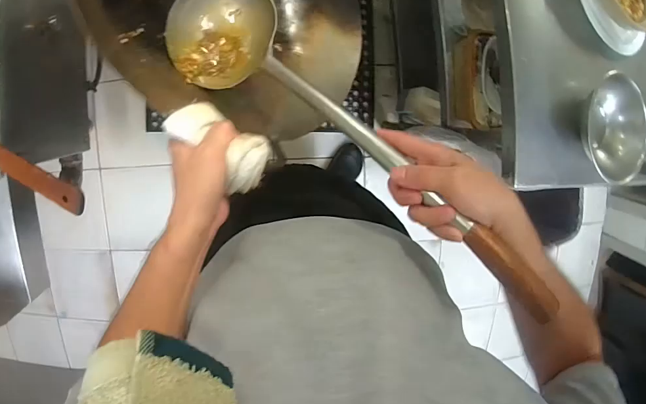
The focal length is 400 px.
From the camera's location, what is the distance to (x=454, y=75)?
782 mm

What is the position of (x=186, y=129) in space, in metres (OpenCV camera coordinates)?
(-0.124, -0.067, 0.350)

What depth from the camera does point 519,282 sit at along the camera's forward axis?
0.33m

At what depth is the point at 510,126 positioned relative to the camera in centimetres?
50.8

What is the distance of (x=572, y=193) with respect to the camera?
41.51 inches

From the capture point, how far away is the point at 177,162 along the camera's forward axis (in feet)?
1.16

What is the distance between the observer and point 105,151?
1.23m

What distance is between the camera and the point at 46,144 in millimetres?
727

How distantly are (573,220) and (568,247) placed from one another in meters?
0.13

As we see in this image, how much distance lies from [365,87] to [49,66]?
962mm

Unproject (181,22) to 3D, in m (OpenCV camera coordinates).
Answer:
(-0.163, -0.220, 0.430)

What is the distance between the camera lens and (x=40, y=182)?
16.01 inches

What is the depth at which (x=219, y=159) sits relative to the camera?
34.2cm

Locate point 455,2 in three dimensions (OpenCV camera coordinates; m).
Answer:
(0.294, -0.399, 0.728)
